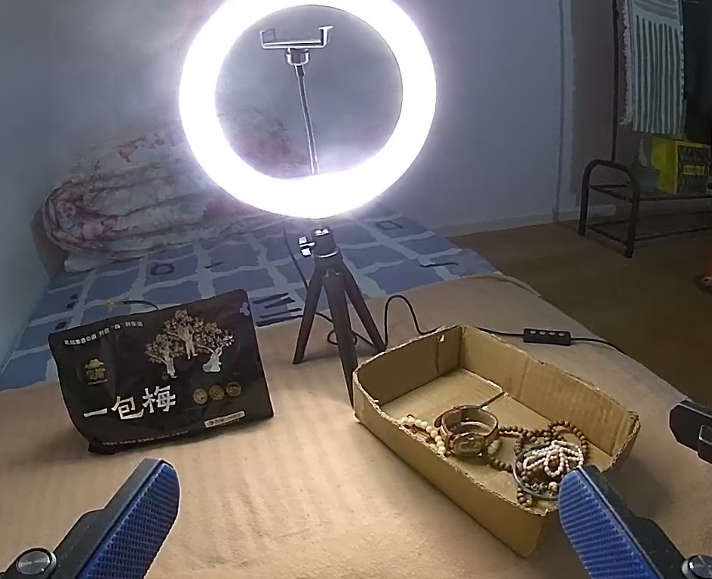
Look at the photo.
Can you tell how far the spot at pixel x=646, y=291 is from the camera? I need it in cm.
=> 150.0 centimeters
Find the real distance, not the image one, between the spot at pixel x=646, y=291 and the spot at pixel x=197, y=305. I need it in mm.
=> 1618 millimeters
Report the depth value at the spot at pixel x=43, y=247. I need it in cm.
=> 104.4 centimeters
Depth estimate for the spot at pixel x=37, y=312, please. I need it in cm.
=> 91.2 centimeters
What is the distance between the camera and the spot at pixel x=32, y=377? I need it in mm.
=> 646 millimeters
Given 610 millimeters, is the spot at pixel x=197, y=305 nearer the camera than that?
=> yes
